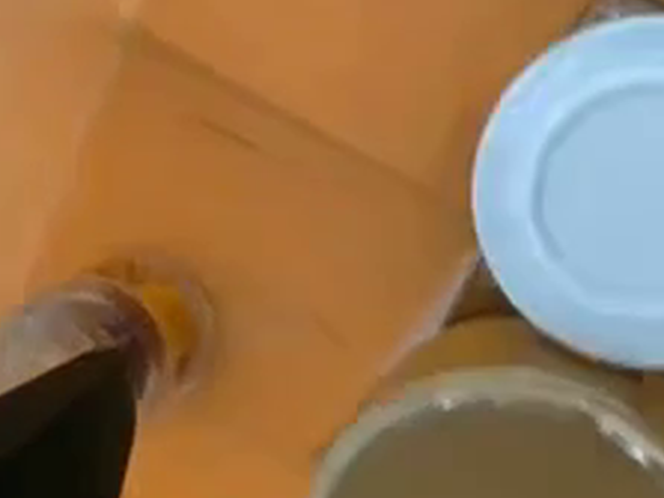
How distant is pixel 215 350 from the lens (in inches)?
10.60

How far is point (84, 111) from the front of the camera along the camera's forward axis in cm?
26.4

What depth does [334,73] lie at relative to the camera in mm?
241

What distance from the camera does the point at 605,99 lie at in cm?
11.8

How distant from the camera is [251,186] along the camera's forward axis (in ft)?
0.835

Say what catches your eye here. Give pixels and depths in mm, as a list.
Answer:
- white-capped bottle (659,195): 118 mm

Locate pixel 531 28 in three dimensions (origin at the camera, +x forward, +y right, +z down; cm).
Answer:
(22.4, 4.7, -5.2)

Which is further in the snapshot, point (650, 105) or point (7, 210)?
point (7, 210)

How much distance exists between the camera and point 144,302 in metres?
0.241

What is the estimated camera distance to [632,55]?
0.117m

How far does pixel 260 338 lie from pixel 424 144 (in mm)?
70

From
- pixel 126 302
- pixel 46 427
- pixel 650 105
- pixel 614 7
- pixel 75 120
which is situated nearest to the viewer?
pixel 46 427

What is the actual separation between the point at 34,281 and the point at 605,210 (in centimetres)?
20.1

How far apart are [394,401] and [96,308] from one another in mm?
114

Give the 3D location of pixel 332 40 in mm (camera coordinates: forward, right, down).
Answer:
(239, 0, -52)

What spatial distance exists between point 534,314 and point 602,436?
0.018m

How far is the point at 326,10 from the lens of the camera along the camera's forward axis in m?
0.237

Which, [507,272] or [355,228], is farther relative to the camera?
[355,228]
